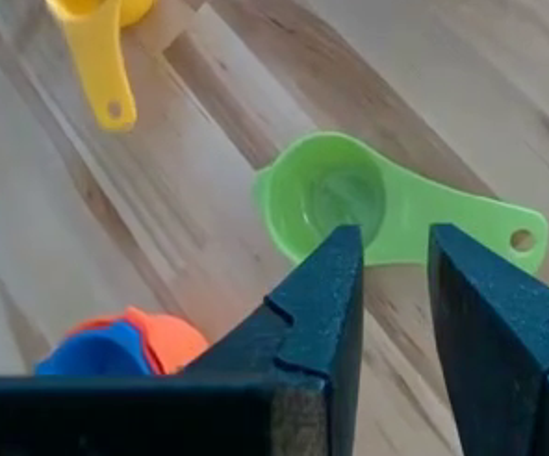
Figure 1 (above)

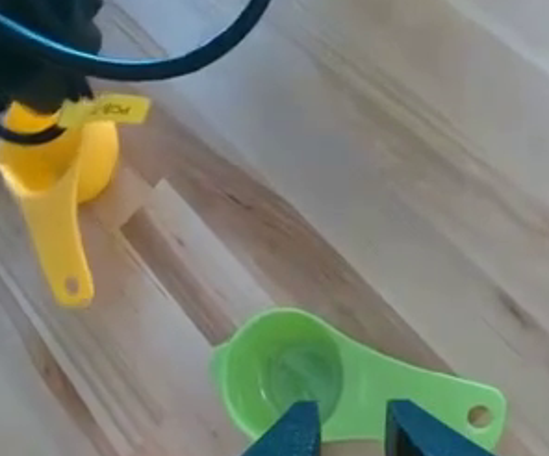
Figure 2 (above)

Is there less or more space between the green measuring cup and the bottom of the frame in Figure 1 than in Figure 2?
more

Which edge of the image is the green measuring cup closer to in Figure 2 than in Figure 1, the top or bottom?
bottom

